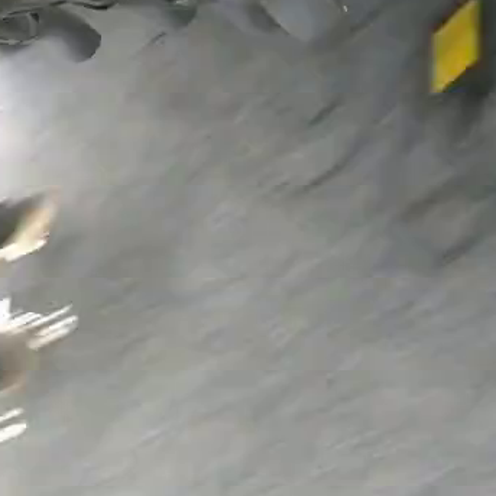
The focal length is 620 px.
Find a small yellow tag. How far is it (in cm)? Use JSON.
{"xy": [454, 39], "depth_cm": 69.5}
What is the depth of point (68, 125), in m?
1.292
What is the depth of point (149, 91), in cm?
111.6
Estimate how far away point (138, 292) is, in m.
0.964
